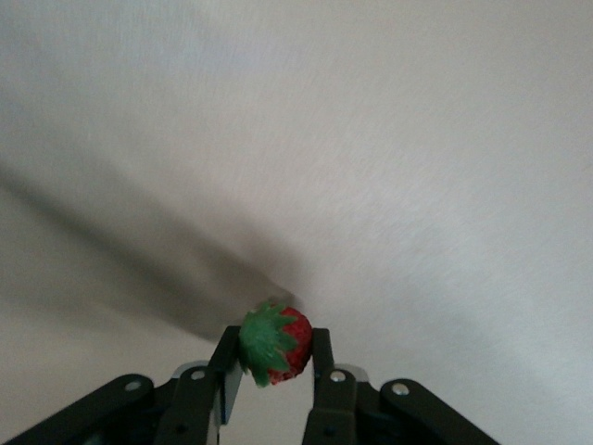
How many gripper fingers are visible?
Two fingers

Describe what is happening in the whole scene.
A black two-fingered gripper is holding a red strawberry with green leaves between its tips. Behind it is a plain, pale surface with a dark, blurry shadow stretching toward the left.

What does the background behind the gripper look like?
It is a plain, pale off-white or greyish surface with soft shadows on it.

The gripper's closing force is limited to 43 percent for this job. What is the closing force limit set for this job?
The closing force limit is 43 percent.

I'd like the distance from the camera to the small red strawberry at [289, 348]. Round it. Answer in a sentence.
Along the camera's viewing axis, the small red strawberry at [289, 348] is 14 cm out.

